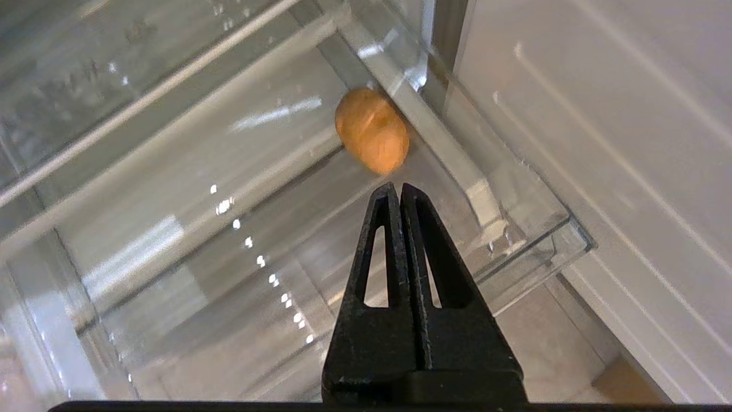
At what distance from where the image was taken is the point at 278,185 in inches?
15.81

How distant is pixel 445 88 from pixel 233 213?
256 millimetres

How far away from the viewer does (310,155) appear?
1.308ft

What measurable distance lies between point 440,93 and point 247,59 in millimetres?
205

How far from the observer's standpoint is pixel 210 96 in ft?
1.24

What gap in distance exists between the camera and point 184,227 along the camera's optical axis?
0.40 metres

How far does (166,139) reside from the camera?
0.39 m

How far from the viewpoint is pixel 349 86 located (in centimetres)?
39.2

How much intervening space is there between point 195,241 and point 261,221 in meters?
0.07

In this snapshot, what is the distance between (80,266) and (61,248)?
29 millimetres

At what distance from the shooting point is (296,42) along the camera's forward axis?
0.37 m

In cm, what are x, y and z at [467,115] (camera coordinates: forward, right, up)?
(32.1, 8.8, 8.1)

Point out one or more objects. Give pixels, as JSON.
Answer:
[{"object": "drawer", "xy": [548, 240]}]

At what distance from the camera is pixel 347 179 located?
390 mm

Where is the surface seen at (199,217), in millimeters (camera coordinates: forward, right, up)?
(400, -183, -11)
